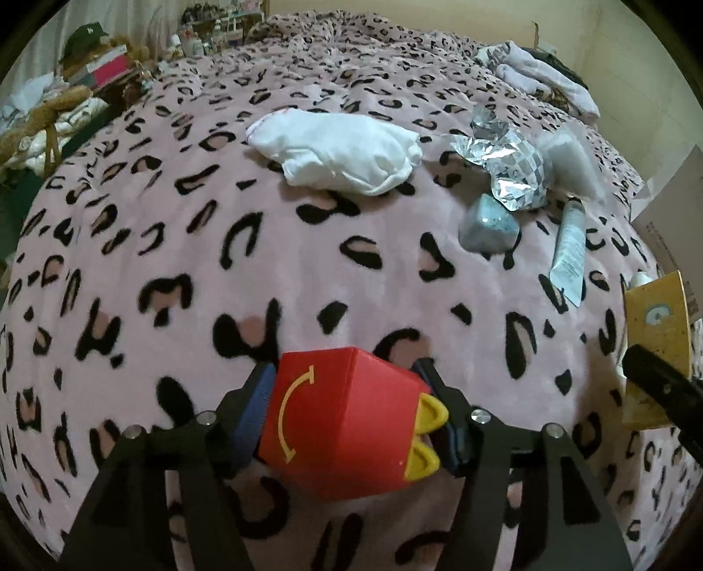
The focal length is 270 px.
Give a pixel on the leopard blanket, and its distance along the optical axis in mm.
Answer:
(176,264), 136 mm

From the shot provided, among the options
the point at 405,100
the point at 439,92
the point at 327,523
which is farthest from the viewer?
the point at 439,92

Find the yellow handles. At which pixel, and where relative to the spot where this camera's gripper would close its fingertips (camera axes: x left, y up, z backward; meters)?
(422, 463), offset (-0.026, -0.021, 0.057)

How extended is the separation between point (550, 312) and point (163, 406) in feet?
0.750

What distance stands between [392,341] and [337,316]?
0.094 feet

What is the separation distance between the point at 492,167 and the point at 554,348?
13.1 cm

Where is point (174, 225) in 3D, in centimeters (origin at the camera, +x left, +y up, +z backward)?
(11.3, 4.5, -14.9)

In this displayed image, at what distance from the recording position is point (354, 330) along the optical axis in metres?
0.127

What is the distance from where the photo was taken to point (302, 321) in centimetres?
12.7

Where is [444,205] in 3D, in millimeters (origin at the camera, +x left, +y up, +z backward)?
(-71, 62, -173)

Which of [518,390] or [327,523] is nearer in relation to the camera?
[327,523]

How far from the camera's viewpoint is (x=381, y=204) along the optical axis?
17.0 cm

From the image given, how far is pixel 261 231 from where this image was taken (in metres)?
0.150

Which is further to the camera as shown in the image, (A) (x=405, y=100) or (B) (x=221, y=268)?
(A) (x=405, y=100)

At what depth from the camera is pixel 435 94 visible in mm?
312

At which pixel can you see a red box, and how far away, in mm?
[347, 422], 73 mm

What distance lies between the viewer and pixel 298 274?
0.453 feet

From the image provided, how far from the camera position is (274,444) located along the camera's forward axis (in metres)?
0.086

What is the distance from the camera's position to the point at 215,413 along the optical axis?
7.6 cm
